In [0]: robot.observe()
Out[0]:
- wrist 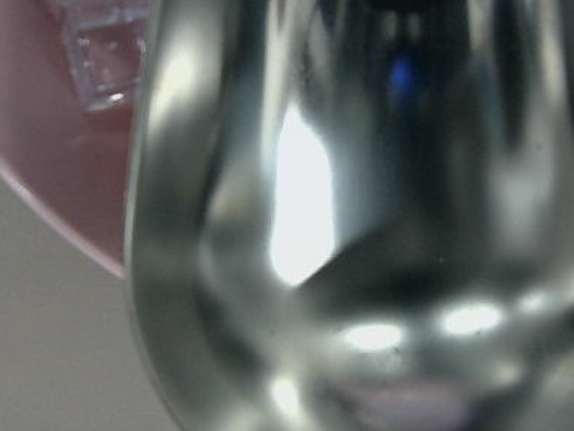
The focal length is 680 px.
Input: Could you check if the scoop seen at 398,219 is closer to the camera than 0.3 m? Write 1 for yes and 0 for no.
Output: 1
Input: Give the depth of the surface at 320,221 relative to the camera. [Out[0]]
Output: 0.136 m
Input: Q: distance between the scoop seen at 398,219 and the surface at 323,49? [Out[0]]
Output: 0.037 m
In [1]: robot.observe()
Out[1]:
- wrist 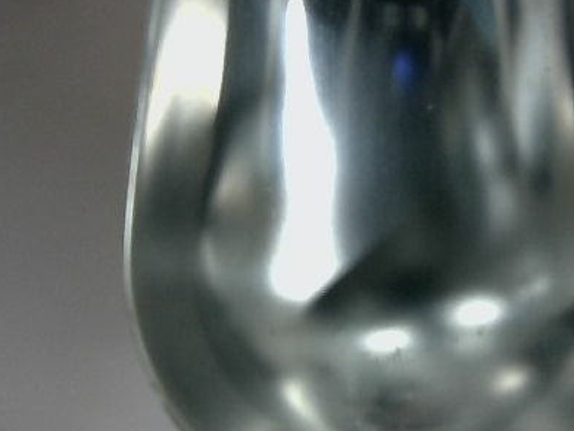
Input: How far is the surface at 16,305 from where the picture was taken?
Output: 0.452 m
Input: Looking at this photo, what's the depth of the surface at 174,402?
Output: 0.163 m
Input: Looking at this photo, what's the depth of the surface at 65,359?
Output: 0.485 m
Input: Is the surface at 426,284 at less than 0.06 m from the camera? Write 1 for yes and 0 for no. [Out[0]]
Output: 0
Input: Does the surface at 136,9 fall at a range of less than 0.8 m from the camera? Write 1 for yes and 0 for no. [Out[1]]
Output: 1
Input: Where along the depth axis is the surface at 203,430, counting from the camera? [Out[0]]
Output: 0.129 m
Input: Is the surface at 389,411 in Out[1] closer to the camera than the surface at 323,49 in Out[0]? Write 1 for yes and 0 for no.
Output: 0
